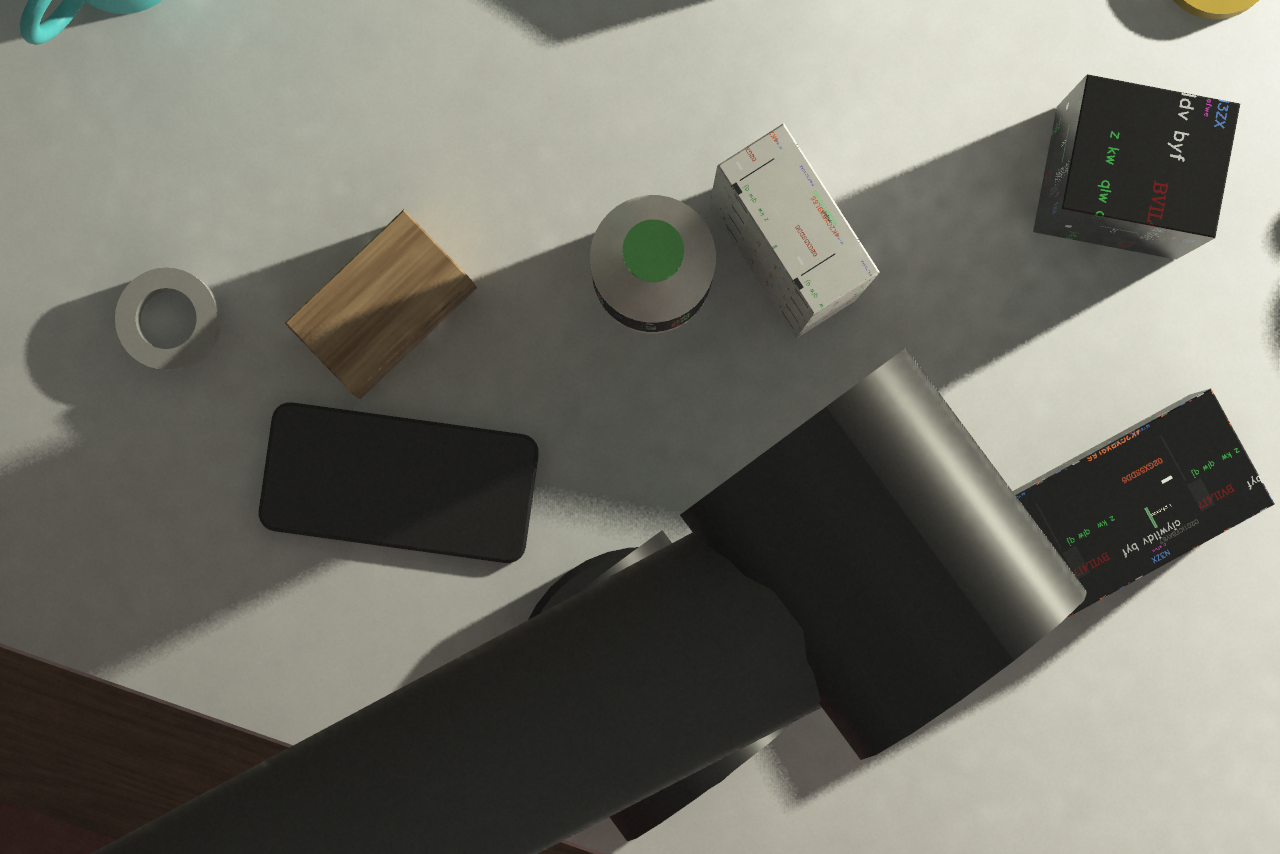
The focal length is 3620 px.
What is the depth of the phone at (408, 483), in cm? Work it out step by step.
Physical span ≈ 14.1 cm
Edges: (265, 464), (531, 501)
Apparent span = √((531 − 265)² + (501 − 464)²) = 269 px
Depth = focal length × physical span ÷ apparent span = 3620 × 14.1 ÷ 269 = 189.7 cm
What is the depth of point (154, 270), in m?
1.894
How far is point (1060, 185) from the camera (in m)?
1.812
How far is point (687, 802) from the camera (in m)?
1.700
